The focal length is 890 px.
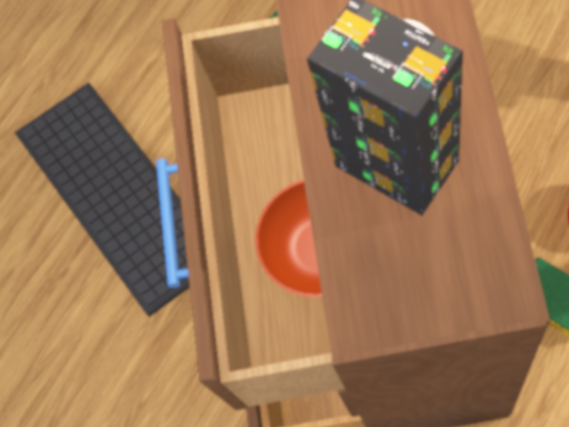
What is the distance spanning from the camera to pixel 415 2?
0.831 metres

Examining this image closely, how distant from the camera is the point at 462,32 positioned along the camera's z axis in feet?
2.659

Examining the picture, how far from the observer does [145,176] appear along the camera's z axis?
4.256ft

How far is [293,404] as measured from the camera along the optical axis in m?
1.144

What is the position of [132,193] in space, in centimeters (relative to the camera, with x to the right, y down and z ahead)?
(-21.1, -2.7, 129.3)

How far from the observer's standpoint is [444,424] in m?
1.072

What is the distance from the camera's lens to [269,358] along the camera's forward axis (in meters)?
0.872

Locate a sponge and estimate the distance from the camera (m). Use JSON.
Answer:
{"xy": [566, 299], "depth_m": 1.112}

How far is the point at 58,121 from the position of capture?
1355 mm

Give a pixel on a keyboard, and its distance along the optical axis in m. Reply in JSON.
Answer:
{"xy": [109, 190], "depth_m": 1.298}

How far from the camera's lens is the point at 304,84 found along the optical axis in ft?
2.678
